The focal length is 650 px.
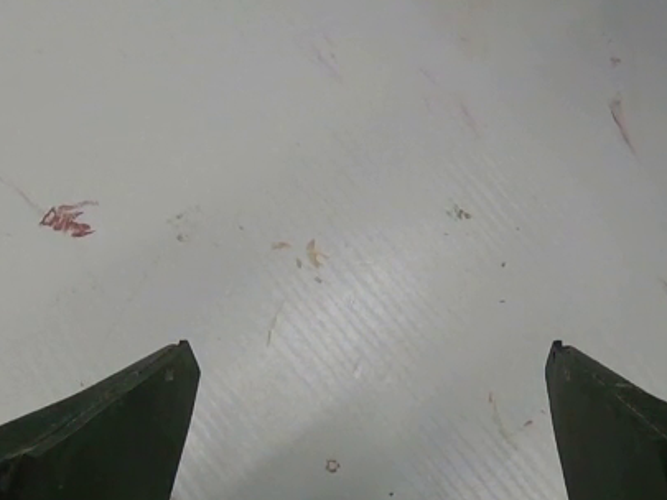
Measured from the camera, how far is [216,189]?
234mm

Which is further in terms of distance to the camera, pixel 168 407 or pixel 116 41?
pixel 116 41

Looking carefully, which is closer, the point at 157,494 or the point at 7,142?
the point at 157,494

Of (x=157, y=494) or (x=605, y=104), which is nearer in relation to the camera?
(x=157, y=494)

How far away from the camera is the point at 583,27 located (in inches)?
11.94

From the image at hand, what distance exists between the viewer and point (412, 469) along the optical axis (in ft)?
0.671

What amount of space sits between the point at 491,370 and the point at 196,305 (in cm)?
10.4

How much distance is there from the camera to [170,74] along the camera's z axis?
0.251 m

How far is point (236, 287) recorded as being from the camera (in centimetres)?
22.0

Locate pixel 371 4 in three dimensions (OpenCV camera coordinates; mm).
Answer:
(17, -106, 283)

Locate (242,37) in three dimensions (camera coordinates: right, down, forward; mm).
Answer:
(-35, -84, 264)

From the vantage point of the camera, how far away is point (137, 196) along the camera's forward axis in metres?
0.228

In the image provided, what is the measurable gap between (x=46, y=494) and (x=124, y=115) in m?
0.174

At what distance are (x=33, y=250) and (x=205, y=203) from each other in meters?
0.056

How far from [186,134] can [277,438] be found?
0.114 m

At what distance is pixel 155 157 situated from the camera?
0.236 metres

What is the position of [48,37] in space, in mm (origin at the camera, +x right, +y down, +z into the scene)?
(-103, -77, 248)

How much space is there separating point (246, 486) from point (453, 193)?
132 mm

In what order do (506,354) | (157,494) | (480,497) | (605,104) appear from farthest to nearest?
(605,104) → (506,354) → (480,497) → (157,494)

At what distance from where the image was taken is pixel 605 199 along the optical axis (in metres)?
0.264

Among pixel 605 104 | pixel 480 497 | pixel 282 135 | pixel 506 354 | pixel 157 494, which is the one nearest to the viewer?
pixel 157 494

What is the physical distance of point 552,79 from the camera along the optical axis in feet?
0.937

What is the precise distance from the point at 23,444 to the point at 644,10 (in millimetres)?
336
